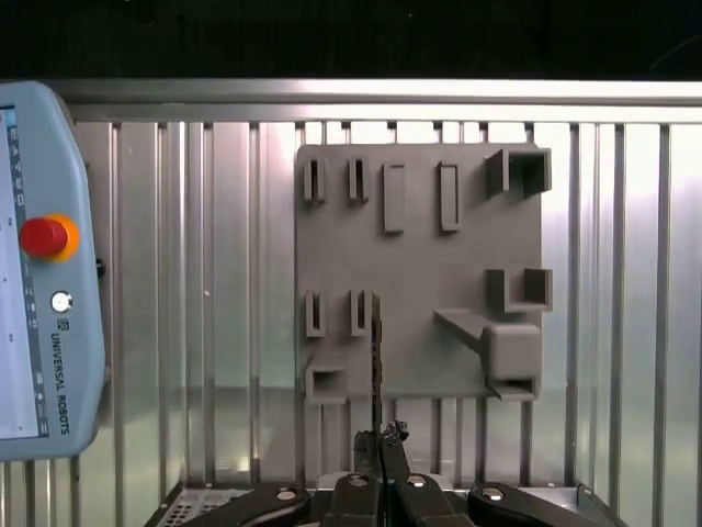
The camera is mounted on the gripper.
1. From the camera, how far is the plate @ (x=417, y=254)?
369mm
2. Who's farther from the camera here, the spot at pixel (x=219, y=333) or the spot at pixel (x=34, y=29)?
the spot at pixel (x=34, y=29)
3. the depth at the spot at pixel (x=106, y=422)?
378mm
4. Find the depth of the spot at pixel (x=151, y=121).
372mm
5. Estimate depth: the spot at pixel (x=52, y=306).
332mm
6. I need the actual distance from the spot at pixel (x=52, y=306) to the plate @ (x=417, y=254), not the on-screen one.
292mm
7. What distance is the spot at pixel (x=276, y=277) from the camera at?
375mm
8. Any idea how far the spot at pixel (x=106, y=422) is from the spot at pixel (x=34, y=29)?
1294mm
